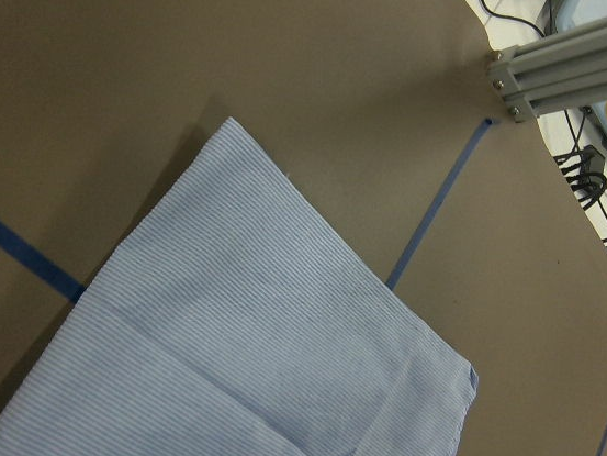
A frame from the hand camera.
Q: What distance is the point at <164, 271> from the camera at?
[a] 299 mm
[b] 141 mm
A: a
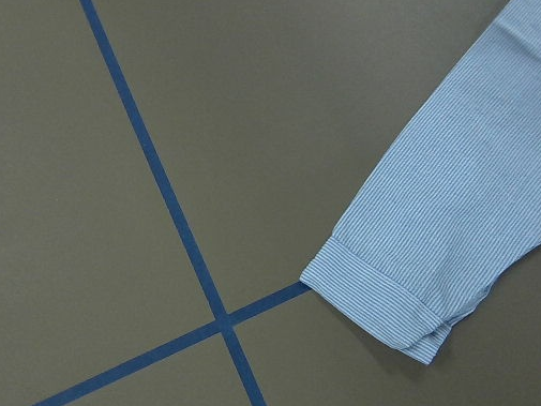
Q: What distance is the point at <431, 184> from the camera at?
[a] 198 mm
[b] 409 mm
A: b
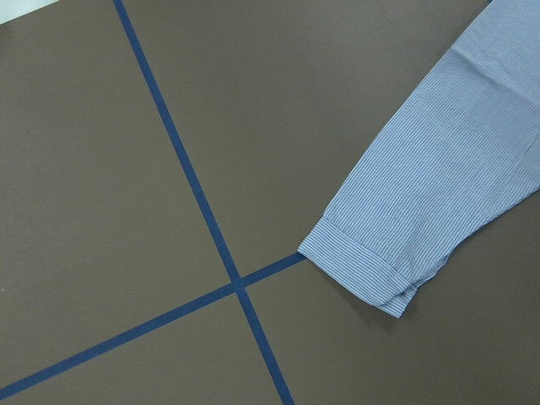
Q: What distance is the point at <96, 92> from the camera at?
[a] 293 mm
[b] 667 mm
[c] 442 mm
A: c
